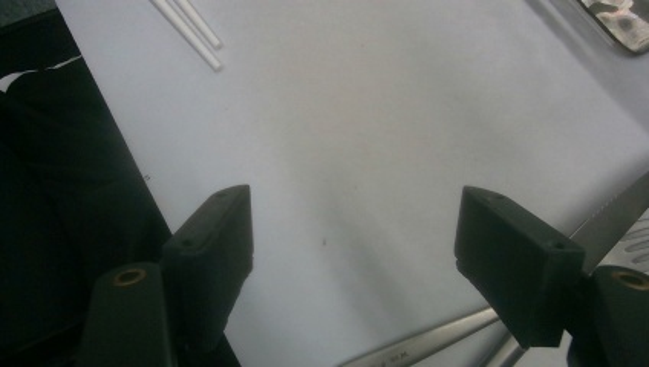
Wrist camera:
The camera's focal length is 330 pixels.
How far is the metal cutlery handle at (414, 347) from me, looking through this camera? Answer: About 153 millimeters from the camera.
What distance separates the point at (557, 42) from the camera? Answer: 193 millimeters or so.
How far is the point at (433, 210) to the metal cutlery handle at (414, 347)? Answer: That's roughly 66 millimeters.
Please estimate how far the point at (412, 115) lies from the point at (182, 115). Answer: 125 millimeters or so.
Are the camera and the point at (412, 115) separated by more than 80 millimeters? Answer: Yes
